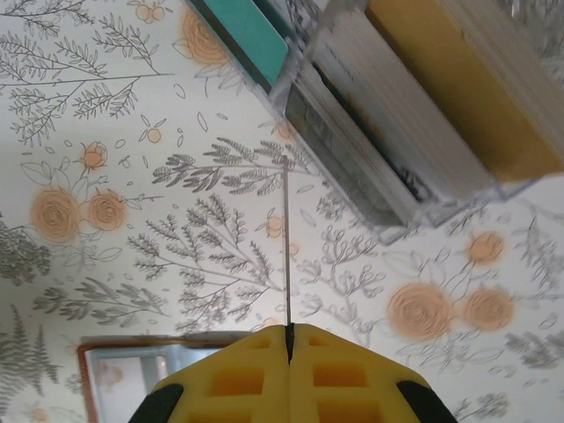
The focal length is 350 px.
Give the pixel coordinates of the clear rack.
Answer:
[397, 132]

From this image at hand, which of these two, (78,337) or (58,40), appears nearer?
(58,40)

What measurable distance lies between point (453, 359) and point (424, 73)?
18.3 centimetres

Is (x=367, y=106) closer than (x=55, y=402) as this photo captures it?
Yes

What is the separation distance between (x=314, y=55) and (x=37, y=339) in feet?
0.952

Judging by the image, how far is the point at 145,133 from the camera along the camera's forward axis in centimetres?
22.8

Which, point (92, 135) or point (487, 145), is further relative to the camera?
point (92, 135)

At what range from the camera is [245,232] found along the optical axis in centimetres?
22.8

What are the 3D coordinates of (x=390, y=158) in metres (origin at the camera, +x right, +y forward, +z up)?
(0.048, 0.157, 0.024)

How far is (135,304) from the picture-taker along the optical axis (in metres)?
0.248

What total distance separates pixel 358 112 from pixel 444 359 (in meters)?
0.170

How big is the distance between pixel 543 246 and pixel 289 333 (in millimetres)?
193

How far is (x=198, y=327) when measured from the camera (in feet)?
0.797

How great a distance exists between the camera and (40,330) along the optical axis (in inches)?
10.38

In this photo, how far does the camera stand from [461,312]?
0.214 m

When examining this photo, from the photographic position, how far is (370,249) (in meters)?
0.217

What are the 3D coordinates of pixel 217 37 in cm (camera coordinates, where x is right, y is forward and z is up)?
(-4.2, 21.2, 10.8)

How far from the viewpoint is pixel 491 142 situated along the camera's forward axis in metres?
0.122
